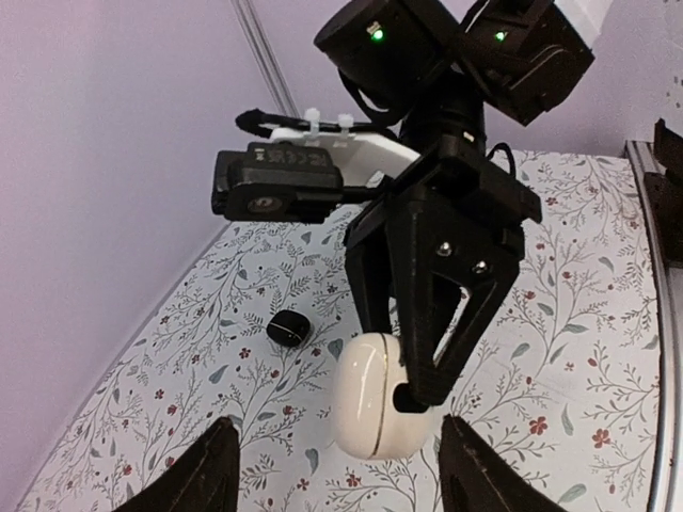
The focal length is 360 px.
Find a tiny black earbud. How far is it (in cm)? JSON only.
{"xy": [288, 330], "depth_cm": 42.3}
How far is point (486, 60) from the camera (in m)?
0.18
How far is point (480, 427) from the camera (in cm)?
29.1
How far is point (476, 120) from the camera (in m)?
0.20
